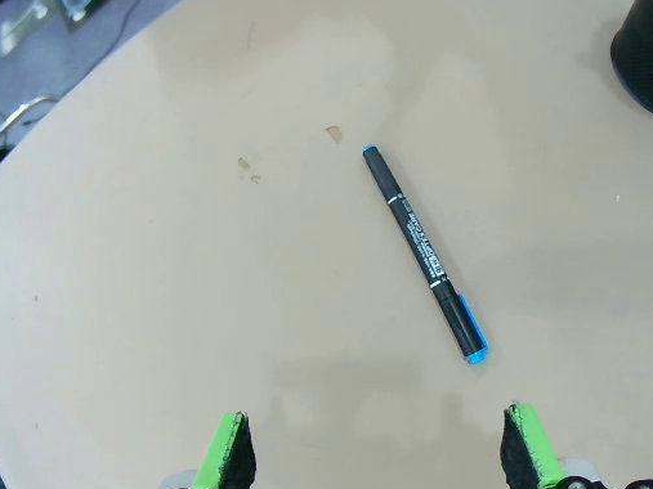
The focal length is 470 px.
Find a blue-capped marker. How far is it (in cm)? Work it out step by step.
Location: (452, 303)
Edges: (372, 145), (481, 360)
Size in the image = √((481 − 372)² + (360 − 145)²) = 241 px
True size ≈ 13.1 cm
Distance from the camera = focal length × true size ÷ size in the image = 470 × 13.1 ÷ 241 = 25.5 cm
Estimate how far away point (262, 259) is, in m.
0.26
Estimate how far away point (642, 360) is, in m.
0.23
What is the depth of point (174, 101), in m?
0.28
